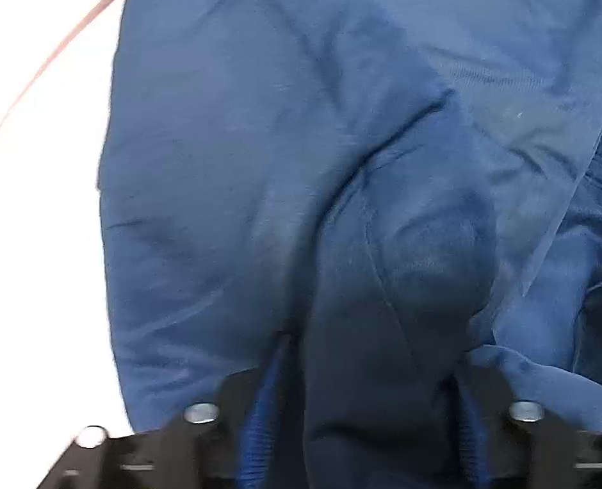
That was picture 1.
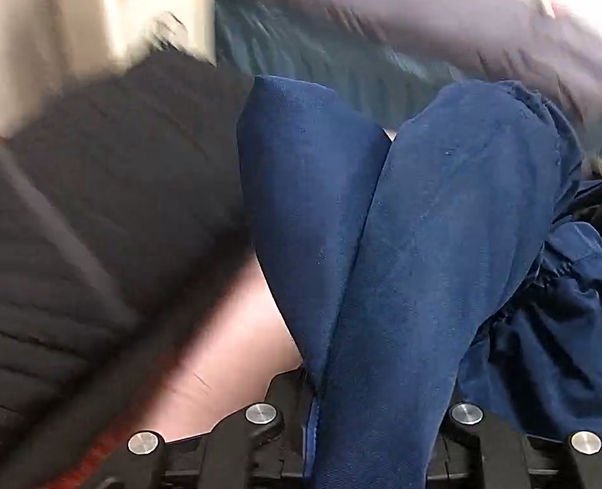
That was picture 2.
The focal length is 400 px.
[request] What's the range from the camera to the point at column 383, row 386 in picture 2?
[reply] 7.9 cm, roughly.
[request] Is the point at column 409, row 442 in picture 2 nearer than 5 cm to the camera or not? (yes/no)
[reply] No
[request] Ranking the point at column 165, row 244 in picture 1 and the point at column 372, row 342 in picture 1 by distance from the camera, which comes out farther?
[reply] My answer is the point at column 165, row 244 in picture 1.
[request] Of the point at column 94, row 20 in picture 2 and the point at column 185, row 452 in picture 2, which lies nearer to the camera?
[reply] It looks like the point at column 185, row 452 in picture 2 is nearer.
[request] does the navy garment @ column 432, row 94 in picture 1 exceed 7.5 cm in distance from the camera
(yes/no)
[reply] Yes
